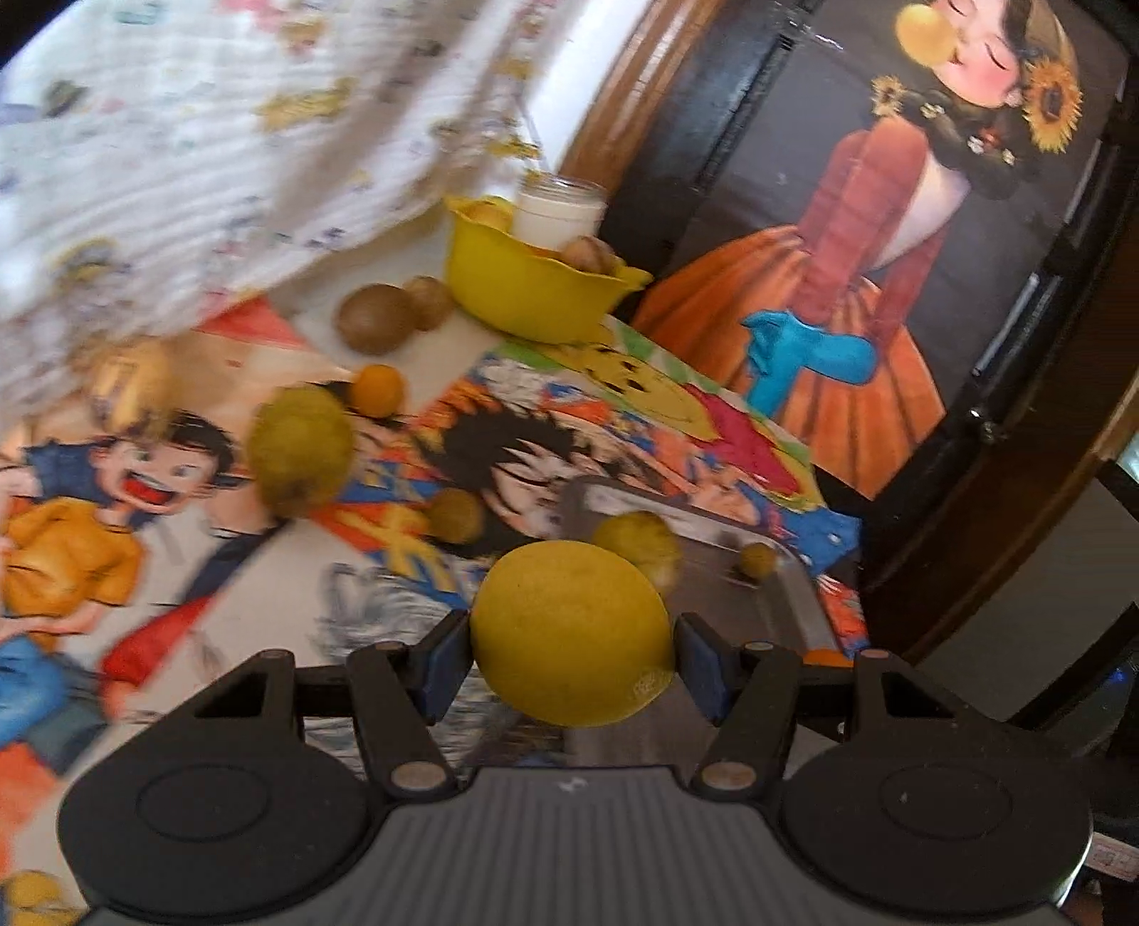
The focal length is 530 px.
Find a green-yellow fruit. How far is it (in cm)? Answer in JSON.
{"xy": [456, 516], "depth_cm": 25.0}
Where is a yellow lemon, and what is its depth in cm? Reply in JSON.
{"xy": [571, 635], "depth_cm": 12.6}
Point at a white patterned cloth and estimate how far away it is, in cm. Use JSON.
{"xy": [187, 152], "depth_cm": 14.2}
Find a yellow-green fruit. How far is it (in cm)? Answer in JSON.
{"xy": [298, 445], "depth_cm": 19.4}
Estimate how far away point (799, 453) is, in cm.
62.9
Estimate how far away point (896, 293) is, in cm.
72.7
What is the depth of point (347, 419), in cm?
22.4
